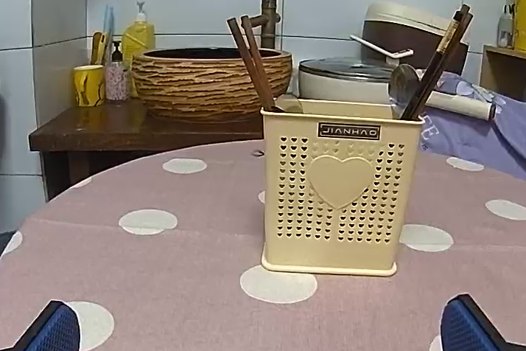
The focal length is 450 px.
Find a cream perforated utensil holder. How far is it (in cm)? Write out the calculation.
Pixel: (338, 189)
Edges: (334, 273), (343, 102)
Span in the image = √((343 - 334)² + (273 - 102)²) = 171 px
Physical span ≈ 16.8 cm
Depth = focal length × physical span / span in the image = 450 × 16.8 / 171 = 44.2 cm
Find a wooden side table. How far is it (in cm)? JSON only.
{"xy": [101, 130], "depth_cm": 92.5}
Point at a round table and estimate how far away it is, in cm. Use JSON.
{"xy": [189, 340], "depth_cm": 33.5}
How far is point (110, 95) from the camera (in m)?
1.199
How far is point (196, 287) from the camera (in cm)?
40.4
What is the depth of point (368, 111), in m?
0.439
